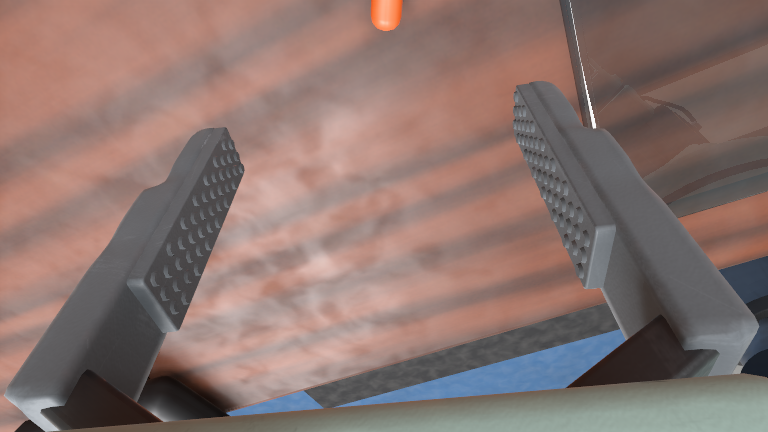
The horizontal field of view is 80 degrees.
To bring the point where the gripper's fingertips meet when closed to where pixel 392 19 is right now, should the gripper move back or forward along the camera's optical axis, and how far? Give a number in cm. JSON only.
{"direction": "forward", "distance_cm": 5.6}

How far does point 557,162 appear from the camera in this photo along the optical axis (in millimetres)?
94

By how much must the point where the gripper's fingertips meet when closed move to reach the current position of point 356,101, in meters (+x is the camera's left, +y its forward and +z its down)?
(0.010, 0.092, -0.031)

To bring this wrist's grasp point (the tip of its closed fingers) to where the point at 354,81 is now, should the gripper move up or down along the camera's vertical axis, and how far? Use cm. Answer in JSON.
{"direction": "up", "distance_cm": 3.9}

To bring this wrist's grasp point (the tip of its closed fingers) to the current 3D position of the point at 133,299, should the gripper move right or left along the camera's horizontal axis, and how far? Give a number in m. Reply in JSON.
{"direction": "left", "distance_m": 0.044}

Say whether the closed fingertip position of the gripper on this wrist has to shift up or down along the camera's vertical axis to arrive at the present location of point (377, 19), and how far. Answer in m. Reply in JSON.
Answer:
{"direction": "up", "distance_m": 0.056}

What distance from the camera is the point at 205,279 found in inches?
11.96

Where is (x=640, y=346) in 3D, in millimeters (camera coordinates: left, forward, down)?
(-34, 62, 18)

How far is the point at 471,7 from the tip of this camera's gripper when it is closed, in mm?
101

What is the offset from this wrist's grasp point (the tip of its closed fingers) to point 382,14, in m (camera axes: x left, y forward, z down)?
(-0.003, 0.054, -0.057)

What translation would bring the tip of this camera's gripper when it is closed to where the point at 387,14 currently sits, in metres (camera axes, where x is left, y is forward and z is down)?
(-0.005, 0.054, -0.057)

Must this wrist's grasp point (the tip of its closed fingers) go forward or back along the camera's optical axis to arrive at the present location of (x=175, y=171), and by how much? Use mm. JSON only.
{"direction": "back", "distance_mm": 18}

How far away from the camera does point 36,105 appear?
8.81 inches

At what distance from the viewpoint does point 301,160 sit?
24.6 centimetres

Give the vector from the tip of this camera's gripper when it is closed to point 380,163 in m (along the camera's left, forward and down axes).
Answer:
(-0.002, 0.115, -0.004)

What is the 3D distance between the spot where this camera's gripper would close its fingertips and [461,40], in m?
0.10

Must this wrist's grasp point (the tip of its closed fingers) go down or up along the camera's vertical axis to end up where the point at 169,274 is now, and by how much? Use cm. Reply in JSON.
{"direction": "down", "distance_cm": 3.7}
